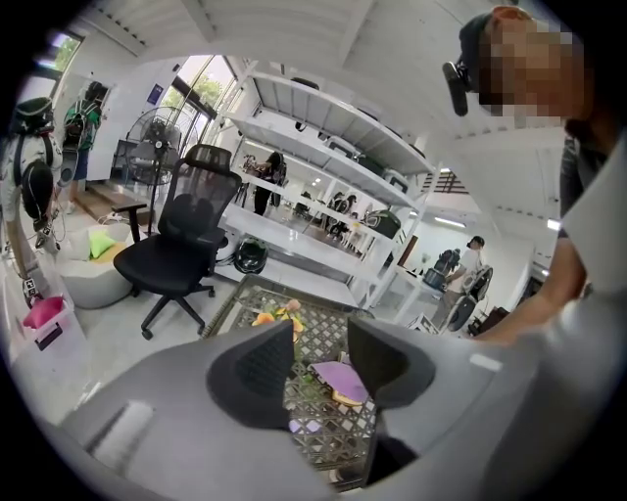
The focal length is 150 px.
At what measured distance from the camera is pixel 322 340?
0.442 m

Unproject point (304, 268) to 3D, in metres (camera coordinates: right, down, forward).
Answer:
(-0.157, 0.273, 1.957)

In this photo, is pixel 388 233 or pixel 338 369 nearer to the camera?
pixel 338 369

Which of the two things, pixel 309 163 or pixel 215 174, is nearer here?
pixel 215 174

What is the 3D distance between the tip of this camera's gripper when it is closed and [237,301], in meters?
0.426

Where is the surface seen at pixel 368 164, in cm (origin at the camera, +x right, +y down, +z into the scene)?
(49.2, -77.9, 122.2)

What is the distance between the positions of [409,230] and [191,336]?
199.4cm

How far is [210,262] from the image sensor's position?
741 millimetres

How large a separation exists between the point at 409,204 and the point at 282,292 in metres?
1.330

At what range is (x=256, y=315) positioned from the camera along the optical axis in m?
0.419

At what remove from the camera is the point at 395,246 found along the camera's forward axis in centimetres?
135.1

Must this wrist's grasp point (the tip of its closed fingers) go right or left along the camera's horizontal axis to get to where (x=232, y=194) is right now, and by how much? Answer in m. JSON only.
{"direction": "left", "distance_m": 0.580}

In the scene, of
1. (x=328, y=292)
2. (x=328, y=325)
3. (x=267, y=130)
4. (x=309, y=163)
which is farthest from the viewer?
(x=328, y=292)

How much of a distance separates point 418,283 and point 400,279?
128.1 cm

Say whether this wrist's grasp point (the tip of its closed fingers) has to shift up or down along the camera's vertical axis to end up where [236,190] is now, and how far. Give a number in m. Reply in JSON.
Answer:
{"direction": "up", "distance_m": 0.454}

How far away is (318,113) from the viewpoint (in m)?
1.125

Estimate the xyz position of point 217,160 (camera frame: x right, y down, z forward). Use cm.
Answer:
(-66.9, -59.3, 80.1)

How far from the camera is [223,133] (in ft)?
14.765

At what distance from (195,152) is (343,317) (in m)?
1.342

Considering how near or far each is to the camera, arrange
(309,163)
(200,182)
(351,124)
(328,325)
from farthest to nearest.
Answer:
1. (309,163)
2. (351,124)
3. (200,182)
4. (328,325)

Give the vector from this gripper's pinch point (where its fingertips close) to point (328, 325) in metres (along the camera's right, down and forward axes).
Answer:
(0.040, 0.239, 0.409)

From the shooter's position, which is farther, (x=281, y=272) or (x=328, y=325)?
(x=281, y=272)

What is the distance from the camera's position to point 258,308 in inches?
17.72

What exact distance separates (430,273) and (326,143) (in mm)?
1960

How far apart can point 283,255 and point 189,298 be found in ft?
3.749

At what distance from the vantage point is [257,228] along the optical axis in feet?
4.078

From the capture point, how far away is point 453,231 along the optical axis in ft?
12.366
